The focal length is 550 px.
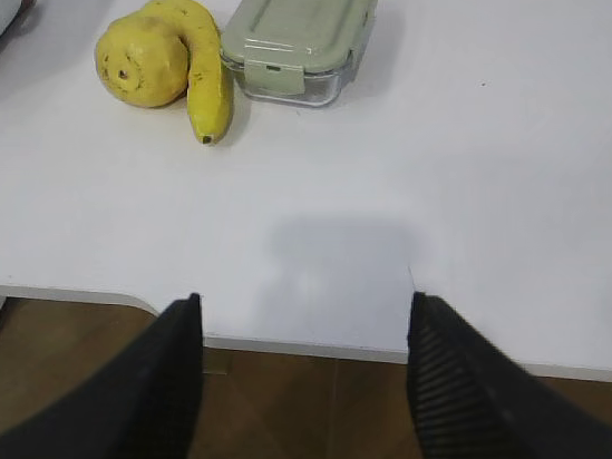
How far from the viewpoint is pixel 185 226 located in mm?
386

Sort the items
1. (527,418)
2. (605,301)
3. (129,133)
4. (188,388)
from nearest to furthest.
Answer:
(527,418), (188,388), (605,301), (129,133)

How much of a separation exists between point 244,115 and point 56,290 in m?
0.194

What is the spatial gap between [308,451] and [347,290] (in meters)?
0.903

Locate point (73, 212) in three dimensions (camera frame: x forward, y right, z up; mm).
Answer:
(399, -169, 13)

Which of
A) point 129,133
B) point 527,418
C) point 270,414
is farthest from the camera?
point 270,414

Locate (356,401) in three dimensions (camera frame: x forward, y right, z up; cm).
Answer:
(119.9, 10.9, -37.4)

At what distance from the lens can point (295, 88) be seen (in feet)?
1.340

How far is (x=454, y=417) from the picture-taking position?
0.092 metres

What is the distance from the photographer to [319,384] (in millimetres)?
1226

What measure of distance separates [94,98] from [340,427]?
3.003 feet

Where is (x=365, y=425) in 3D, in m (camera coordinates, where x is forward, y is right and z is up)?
(1.171, 0.125, -0.414)

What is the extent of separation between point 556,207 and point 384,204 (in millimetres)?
117

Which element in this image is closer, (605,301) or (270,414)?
(605,301)

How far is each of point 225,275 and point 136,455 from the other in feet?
0.927

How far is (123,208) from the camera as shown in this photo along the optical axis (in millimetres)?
399

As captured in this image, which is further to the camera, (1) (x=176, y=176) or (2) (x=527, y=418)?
(1) (x=176, y=176)

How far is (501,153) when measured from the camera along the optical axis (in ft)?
1.332

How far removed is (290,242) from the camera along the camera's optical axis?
0.372 meters

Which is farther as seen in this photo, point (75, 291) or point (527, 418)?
point (75, 291)

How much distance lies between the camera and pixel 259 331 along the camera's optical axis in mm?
336

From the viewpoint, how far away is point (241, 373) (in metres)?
1.255

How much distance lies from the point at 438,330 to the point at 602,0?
0.528 meters
